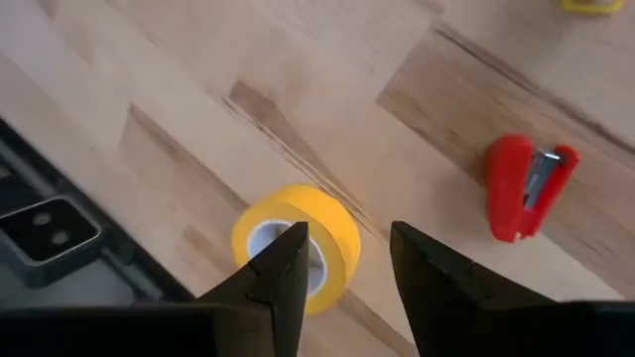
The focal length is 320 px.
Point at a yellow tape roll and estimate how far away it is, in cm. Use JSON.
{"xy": [299, 203], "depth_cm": 15.3}
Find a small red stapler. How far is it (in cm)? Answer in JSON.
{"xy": [528, 173], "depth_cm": 11.5}
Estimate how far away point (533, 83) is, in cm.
12.0
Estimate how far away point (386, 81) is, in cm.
13.9
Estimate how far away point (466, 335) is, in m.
0.062
